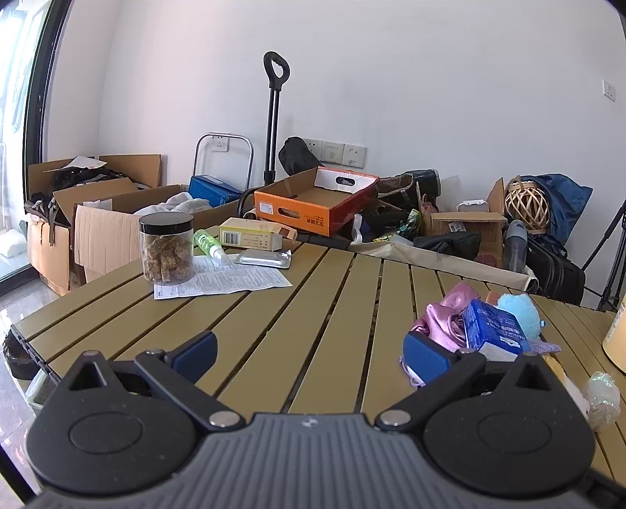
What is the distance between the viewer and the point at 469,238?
2.028 ft

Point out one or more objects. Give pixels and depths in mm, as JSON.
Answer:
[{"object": "silver foil pack", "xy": [265, 259], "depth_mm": 517}, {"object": "small green spray bottle", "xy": [209, 243], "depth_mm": 514}, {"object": "printed paper sheet", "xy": [227, 278], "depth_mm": 444}, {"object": "slatted bench", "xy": [313, 313], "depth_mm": 385}, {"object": "yellow carton", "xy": [250, 234], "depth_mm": 563}, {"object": "black-lidded jar", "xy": [167, 248], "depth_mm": 389}]

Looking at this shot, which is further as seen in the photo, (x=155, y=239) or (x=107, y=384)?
(x=155, y=239)

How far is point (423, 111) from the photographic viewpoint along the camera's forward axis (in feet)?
3.19

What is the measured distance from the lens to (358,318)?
38.5 centimetres

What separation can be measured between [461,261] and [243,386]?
1.820 ft

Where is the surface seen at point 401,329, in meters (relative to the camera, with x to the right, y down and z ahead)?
(0.120, 0.091, 0.370)

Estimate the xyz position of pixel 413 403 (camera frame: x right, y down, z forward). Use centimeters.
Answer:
(2.6, 3.6, 6.5)

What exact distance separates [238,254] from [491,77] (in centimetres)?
117.0

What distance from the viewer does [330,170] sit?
96.4 cm

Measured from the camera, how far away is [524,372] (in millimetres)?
74

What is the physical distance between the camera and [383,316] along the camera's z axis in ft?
1.31

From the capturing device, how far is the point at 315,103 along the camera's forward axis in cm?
106.7

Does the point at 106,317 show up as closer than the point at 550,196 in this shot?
Yes

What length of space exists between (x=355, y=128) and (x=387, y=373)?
1009 mm

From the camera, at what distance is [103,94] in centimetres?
127.0

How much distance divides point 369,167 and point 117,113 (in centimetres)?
147.6

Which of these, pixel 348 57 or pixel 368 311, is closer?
pixel 368 311
